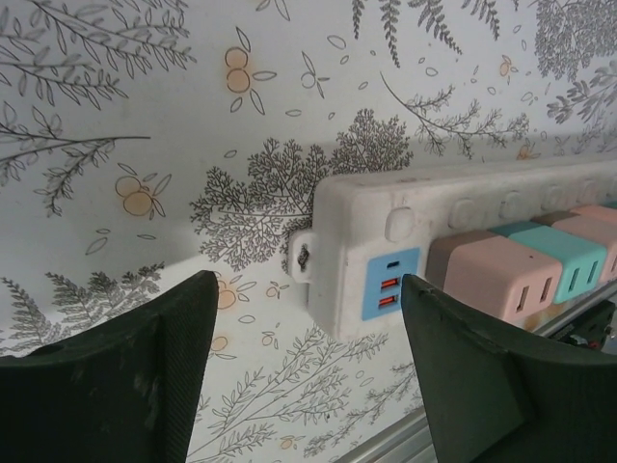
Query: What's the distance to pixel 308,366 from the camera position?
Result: Approx. 0.220 m
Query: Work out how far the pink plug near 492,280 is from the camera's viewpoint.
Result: Approx. 0.161 m
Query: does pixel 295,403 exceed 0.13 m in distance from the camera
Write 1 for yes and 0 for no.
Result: 1
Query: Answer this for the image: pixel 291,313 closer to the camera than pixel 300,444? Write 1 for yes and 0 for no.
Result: 1
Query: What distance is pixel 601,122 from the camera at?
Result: Approx. 0.291 m
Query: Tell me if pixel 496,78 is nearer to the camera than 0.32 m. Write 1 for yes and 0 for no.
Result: 1
